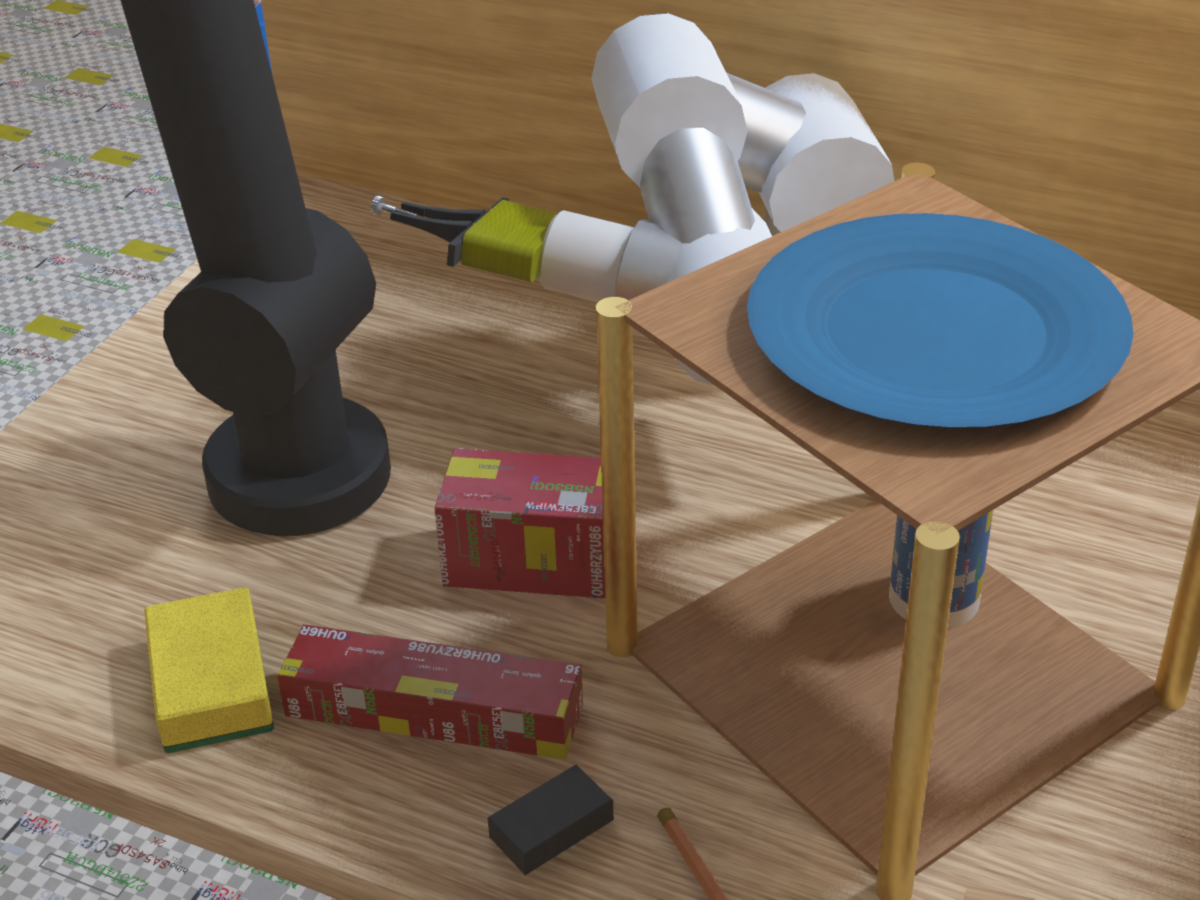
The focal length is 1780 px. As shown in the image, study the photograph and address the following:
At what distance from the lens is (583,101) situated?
1.567 metres

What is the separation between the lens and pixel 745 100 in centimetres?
132.5

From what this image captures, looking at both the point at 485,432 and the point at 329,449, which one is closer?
the point at 329,449

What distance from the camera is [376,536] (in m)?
1.329

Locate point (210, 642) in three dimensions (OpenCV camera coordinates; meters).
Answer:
(-0.261, 0.129, 1.195)

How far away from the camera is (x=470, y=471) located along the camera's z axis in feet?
4.157

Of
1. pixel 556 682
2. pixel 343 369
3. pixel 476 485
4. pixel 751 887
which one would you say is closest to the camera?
pixel 751 887

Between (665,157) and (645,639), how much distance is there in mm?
348

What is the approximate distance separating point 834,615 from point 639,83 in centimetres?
40.3

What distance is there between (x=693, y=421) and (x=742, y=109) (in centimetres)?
26.5

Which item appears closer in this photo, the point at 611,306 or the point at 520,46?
the point at 611,306

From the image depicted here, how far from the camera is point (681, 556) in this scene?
1.303 metres

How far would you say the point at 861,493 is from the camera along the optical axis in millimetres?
1354

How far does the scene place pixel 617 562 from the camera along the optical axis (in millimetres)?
1169

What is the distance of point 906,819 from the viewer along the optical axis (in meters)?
1.007

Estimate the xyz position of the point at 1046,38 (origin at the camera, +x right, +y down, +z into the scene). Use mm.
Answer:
(339, -313, 1355)

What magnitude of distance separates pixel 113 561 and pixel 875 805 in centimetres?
58.5
